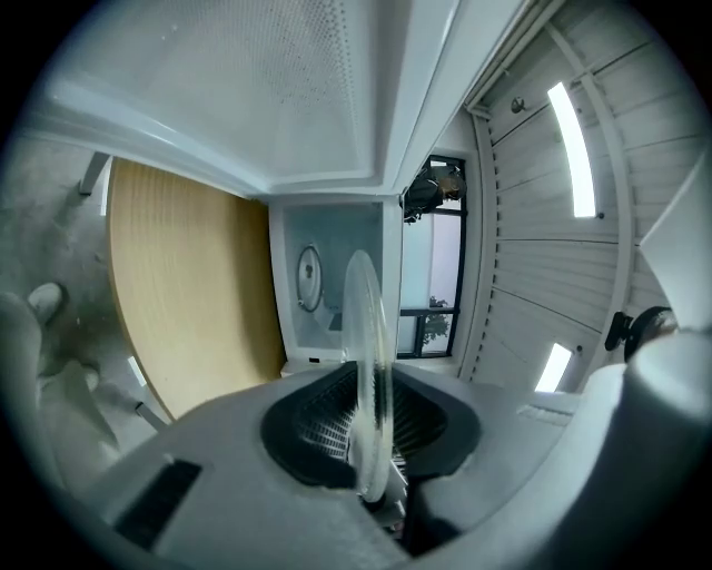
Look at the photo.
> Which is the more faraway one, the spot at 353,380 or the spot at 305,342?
spot at 305,342
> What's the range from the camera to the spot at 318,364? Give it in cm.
32.7
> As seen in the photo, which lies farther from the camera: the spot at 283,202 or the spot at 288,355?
spot at 288,355
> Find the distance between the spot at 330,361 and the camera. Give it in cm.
32.6
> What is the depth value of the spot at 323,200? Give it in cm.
26.7
